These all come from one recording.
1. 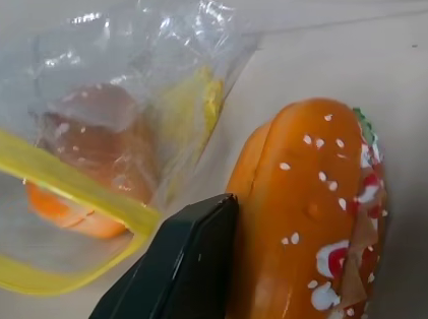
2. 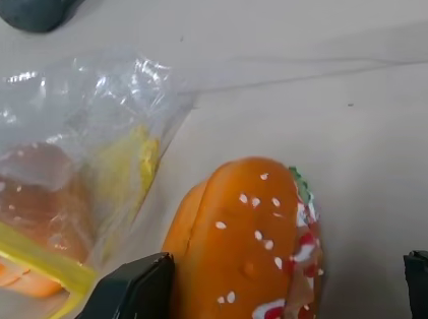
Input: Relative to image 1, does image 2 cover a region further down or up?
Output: up
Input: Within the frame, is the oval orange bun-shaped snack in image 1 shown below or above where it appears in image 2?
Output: above
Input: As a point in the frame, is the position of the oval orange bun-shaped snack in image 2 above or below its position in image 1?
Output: below
